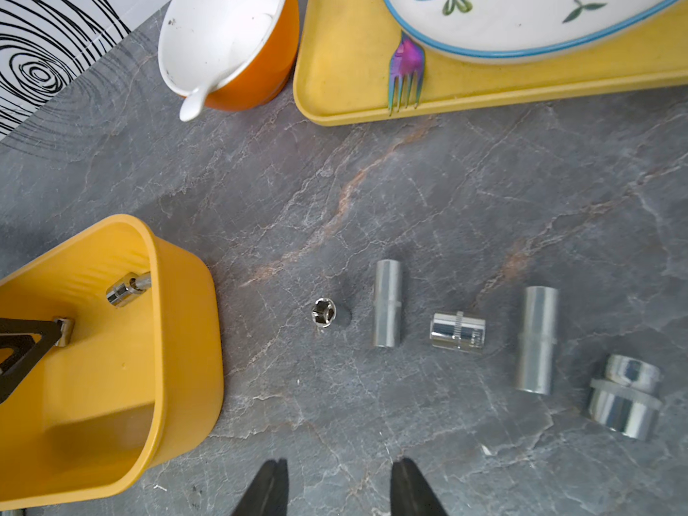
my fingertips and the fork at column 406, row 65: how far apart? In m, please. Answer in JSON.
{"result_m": 0.231}
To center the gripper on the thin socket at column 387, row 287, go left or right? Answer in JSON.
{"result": "right"}
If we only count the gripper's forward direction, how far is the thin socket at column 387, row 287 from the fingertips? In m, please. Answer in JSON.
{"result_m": 0.107}
